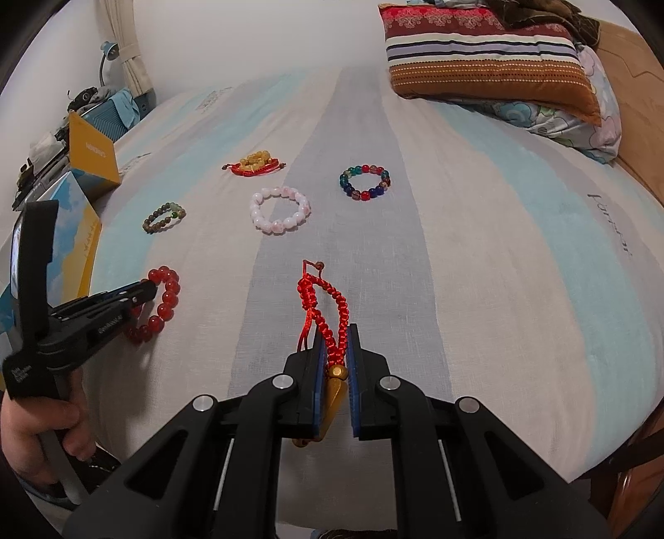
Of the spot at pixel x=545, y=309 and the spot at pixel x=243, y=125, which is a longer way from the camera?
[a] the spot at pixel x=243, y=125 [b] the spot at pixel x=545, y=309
[a] the spot at pixel x=243, y=125

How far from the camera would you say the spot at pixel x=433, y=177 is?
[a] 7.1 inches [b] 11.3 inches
[b] 11.3 inches

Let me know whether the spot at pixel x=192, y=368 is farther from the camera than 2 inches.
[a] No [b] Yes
[b] Yes

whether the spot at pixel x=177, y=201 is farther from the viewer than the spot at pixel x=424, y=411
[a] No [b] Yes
[b] Yes

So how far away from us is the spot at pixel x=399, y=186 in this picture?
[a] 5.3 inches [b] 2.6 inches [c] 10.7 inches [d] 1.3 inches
[c] 10.7 inches

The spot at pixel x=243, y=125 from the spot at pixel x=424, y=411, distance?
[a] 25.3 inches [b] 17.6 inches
[a] 25.3 inches

